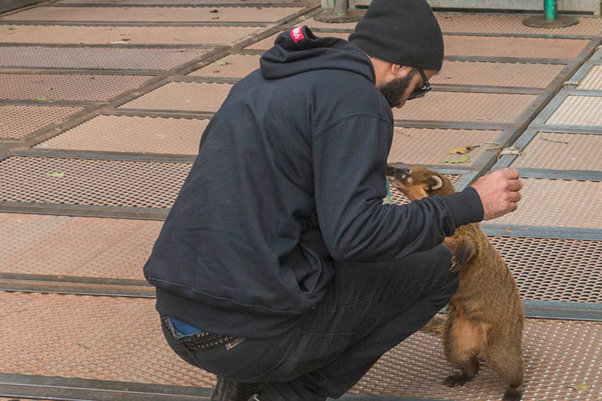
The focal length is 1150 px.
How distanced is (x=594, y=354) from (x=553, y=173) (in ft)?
6.85

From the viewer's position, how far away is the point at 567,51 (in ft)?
29.0

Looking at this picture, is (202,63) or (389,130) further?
(202,63)

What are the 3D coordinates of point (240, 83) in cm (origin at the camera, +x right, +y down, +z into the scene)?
(-17, -33, 325)

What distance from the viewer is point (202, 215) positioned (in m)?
3.07

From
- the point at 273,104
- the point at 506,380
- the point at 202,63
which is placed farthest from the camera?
the point at 202,63

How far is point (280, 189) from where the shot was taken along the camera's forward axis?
3.01 meters

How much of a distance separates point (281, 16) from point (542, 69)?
3146 millimetres

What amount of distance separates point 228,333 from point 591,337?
165 cm

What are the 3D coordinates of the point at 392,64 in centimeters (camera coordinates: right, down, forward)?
(26, -38, 324)

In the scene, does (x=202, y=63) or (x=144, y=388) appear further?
(x=202, y=63)

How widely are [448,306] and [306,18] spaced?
23.4ft

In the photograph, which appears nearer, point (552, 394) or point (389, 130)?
point (389, 130)

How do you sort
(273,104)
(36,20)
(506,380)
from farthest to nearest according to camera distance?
(36,20) → (506,380) → (273,104)

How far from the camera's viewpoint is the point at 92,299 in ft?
15.3

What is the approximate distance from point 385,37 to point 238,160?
56 centimetres

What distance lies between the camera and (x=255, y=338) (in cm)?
309

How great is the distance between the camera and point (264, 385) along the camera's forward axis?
3339 millimetres

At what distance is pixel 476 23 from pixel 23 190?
5253 millimetres

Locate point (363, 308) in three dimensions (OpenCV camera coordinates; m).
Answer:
(0.18, 0.31, 3.25)

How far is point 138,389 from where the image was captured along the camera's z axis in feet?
12.7

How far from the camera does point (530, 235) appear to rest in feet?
16.9

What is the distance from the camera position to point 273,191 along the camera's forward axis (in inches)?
119
